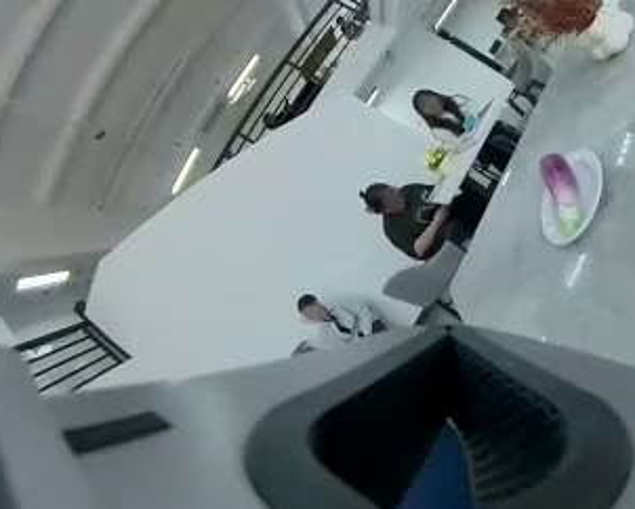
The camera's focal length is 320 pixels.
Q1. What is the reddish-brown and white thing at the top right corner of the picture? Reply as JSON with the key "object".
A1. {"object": "white vase with reddish-brown dried plants"}

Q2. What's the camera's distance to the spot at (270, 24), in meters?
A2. The depth is 7.15 metres.

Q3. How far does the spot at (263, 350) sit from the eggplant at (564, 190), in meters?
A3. It comes to 3.74 metres.

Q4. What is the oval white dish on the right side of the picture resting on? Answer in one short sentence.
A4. The white dish is resting on a shiny light grey tabletop.

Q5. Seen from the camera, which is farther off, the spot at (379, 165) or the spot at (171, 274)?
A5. That would be the spot at (171, 274).

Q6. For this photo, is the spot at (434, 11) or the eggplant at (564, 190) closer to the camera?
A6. The eggplant at (564, 190) is nearer the lens.

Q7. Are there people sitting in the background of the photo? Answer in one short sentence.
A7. Yes, there are people sitting in the background.

